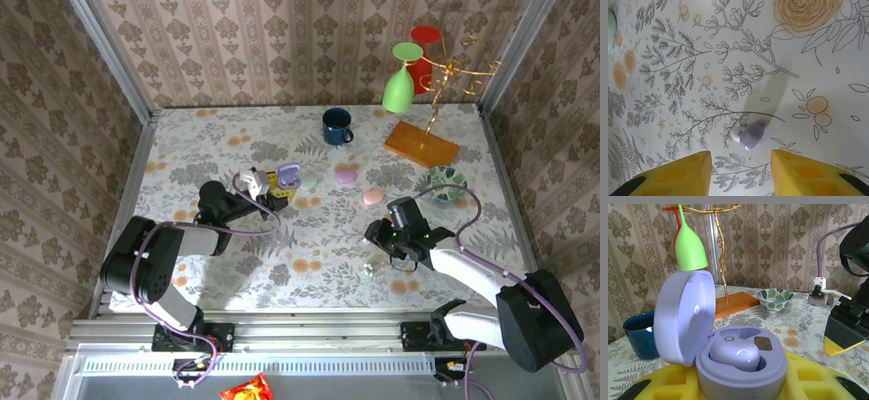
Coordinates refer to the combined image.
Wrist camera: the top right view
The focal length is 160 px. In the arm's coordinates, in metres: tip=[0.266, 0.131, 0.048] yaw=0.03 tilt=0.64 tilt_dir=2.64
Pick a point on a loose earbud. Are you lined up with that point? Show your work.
Loose earbud: pixel (750, 136)
Spot straight below the gripper: (762, 141)
Error right in the image ≈ -0.007 m
Error up in the image ≈ 0.004 m
Image right, in the arm's axes = (cos(yaw), sin(yaw)) = (cos(0.03), sin(0.03)) = (1.000, 0.030)
Image up, in the arm's axes = (-sin(yaw), cos(yaw)) = (-0.030, 1.000)
Move = error right · image right + error up · image up = -0.007 · (1.000, 0.030) + 0.004 · (-0.030, 1.000) = (-0.007, 0.004) m
Target = tip + move = (0.266, 0.131) + (-0.007, 0.004) = (0.259, 0.135) m
Distance to move = √((-0.007)² + 0.004²) = 0.008 m
Lined up (within 0.02 m)? 0.008 < 0.02, so yes
